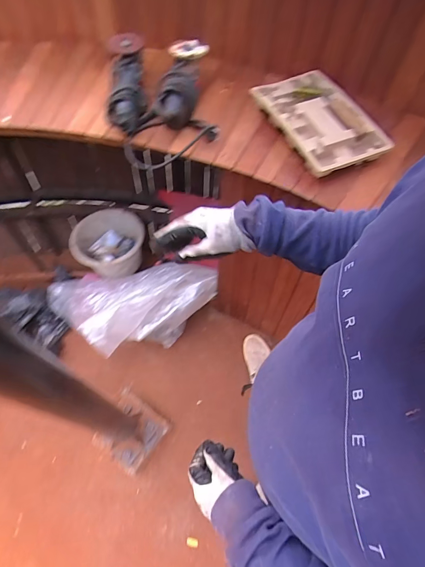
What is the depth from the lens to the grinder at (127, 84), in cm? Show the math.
Edges: (127, 33), (127, 136)
Actual size parallel to the image plane ~ 24.8 cm
Apparent size = 136 - 33 = 103 px
Focal length ~ 340 px
Distance = focal length * actual size / apparent size = 340 * 24.8 / 103 = 81.9 cm
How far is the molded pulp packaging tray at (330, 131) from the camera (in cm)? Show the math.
Edges: (250, 91), (393, 145)
Actual size parallel to the image plane ~ 35.5 cm
Apparent size = sqrt((393 - 250)**2 + (145 - 91)**2) = 153 px
Distance = focal length * actual size / apparent size = 340 * 35.5 / 153 = 78.9 cm
